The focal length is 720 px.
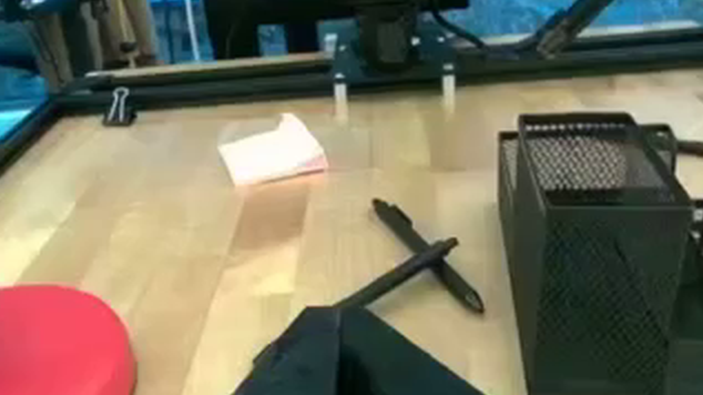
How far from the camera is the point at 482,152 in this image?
1.995ft

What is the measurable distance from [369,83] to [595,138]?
399mm

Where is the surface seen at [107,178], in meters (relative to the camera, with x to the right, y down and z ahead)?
(-0.216, -0.017, 0.613)

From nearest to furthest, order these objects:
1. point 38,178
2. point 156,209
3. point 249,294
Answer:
point 249,294 < point 156,209 < point 38,178

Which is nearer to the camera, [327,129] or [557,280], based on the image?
[557,280]

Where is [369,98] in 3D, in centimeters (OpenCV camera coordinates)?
(1.5, -10.1, 75.2)

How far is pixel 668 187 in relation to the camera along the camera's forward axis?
0.321 metres

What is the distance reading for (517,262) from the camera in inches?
15.13

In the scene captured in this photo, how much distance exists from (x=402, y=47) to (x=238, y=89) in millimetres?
183

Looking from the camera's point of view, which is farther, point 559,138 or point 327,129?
point 327,129

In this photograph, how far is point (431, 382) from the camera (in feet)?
0.259

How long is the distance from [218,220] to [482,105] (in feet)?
1.007

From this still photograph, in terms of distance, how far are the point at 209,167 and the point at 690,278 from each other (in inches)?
15.02

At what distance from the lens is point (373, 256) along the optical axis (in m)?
0.466

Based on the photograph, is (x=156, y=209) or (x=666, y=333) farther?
(x=156, y=209)

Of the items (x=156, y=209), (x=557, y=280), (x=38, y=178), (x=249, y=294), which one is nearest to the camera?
(x=557, y=280)

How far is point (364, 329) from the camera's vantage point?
96 mm

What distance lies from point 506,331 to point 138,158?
0.399m

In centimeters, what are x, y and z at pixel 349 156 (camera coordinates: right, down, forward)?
(-0.4, -3.5, 62.0)

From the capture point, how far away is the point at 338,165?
60.1 cm

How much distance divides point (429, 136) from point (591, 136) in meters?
0.272

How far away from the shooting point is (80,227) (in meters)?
0.529

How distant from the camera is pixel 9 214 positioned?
0.563 metres
